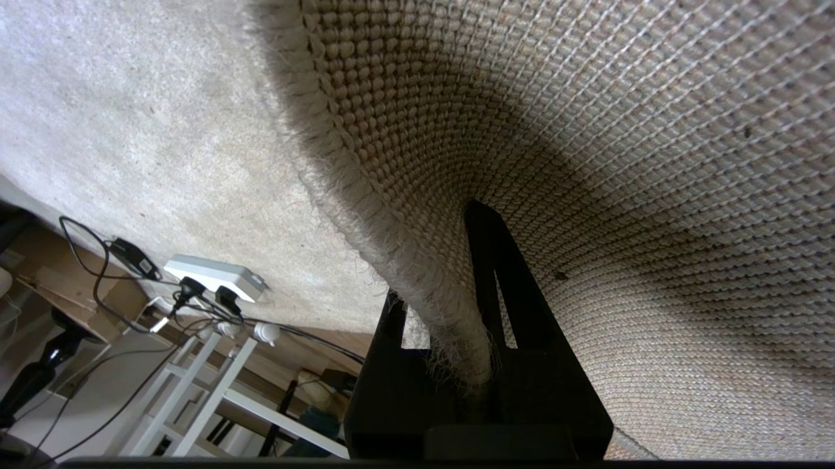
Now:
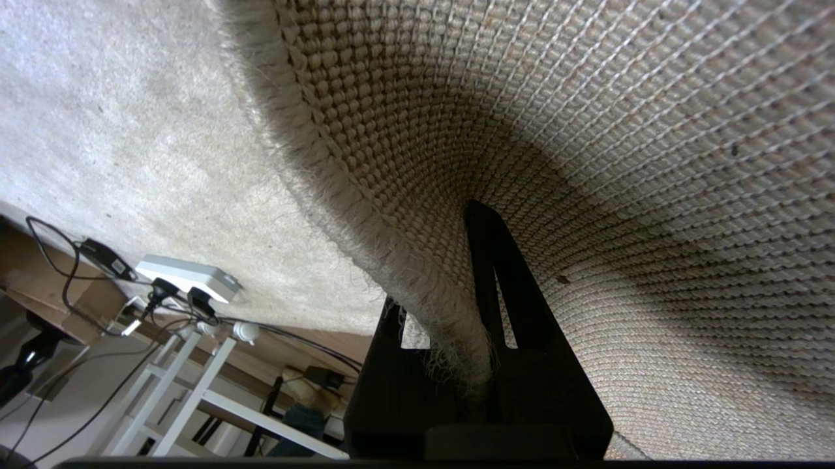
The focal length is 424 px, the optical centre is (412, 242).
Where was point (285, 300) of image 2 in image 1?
[310, 300]
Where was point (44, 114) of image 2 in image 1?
[95, 116]
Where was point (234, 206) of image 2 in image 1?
[271, 204]
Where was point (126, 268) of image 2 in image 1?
[153, 268]
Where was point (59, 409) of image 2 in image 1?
[80, 407]
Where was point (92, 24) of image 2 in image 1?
[158, 29]
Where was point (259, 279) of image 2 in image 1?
[287, 278]
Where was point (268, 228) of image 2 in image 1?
[303, 227]
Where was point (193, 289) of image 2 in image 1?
[221, 288]
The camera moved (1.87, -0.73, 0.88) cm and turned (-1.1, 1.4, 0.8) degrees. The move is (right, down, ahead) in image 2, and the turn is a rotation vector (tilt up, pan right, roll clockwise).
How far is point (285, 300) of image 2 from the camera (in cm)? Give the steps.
Match in image 1: (310, 300)
Lens distortion: small
Without the rotation = (310, 300) rotated by (1.1, -1.4, -0.8) degrees = (300, 294)
Disparity in x = 300 - 285 = 15 px
Pixels from centre = 300 - 412 = -112 px
Depth = (focal length * move right - pixels from centre * move ahead) / disparity = (424 * 1.87 - (-112) * 0.88) / 15 = (792.88 - (-98.56)) / 15 = 891.44 / 15 = 59.4 cm
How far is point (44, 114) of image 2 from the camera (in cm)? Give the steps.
Match in image 1: (95, 116)
Lens distortion: small
Without the rotation = (95, 116) rotated by (1.1, -1.4, -0.8) degrees = (75, 109)
Disparity in x = 75 - 44 = 31 px
Pixels from centre = 75 - 412 = -337 px
Depth = (focal length * move right - pixels from centre * move ahead) / disparity = (424 * 1.87 - (-337) * 0.88) / 31 = (792.88 - (-296.56)) / 31 = 1089.44 / 31 = 35.1 cm
